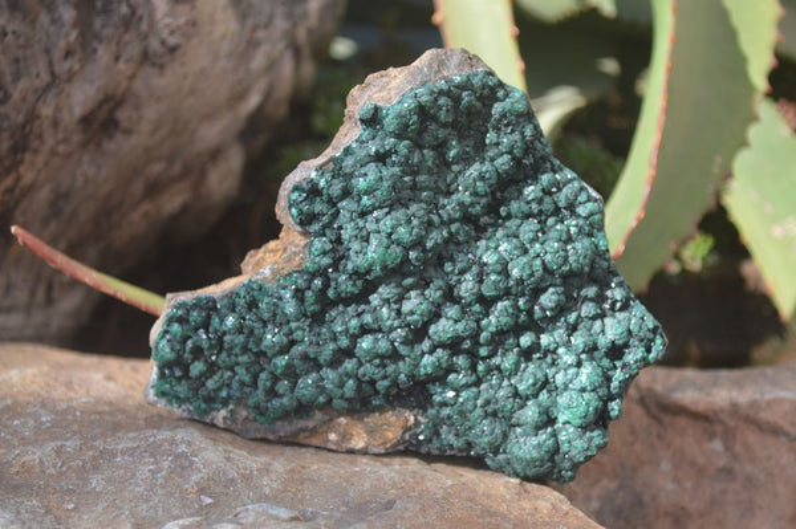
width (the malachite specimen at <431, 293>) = 4.7 inches
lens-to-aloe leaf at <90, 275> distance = 14.8 inches
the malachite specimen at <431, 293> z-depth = 13.4 inches
